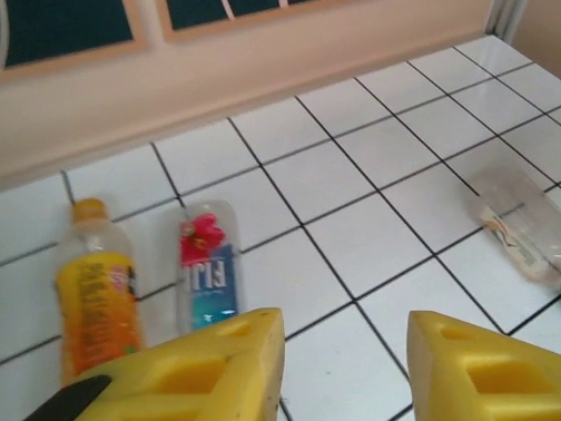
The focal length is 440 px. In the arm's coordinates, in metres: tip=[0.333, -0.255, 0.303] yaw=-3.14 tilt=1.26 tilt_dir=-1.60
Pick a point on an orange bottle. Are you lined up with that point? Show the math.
Orange bottle: at (94, 296)
Where the gripper would land, going straight down: below the picture
Error right in the picture ~ -0.173 m
Error up in the picture ~ 0.129 m
Picture right, in the arm's axes = (cos(yaw), sin(yaw)) = (cos(-3.14), sin(-3.14)) = (-1.000, -0.002)
Picture up, in the arm's axes = (-sin(yaw), cos(yaw)) = (0.002, -1.000)
Move = error right * picture right + error up * picture up = -0.173 * (-1.000, -0.002) + 0.129 * (0.002, -1.000) = (0.173, -0.129) m
Goal = tip + move = (0.333, -0.255) + (0.173, -0.129) = (0.506, -0.384) m
Distance to move = sqrt(0.173**2 + (-0.129)**2) = 0.216 m
Lined up (within 0.02 m)? 0.216 >= 0.02, so no
